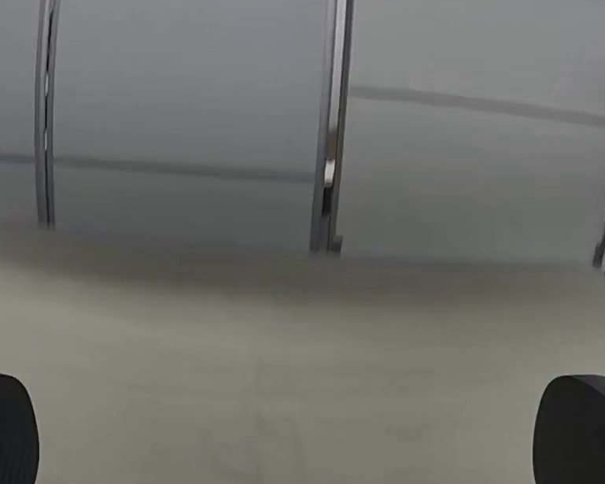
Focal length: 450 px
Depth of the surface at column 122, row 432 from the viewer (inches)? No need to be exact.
19 inches
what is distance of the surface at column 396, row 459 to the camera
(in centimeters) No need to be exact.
48 centimeters
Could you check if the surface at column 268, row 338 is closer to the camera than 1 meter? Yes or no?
yes
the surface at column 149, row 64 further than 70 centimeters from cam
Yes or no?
yes
